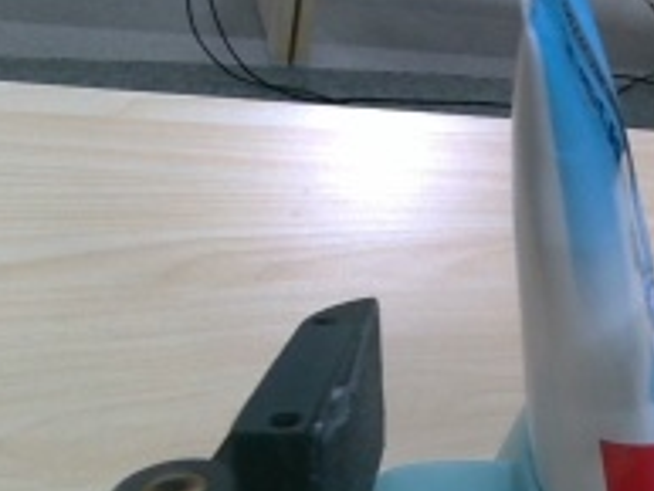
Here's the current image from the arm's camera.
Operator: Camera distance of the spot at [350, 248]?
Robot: Maybe 318mm.
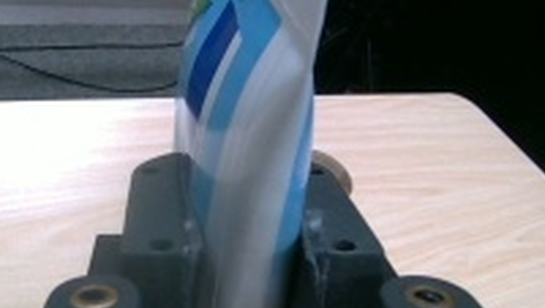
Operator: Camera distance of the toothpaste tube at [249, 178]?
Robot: Maybe 81mm.
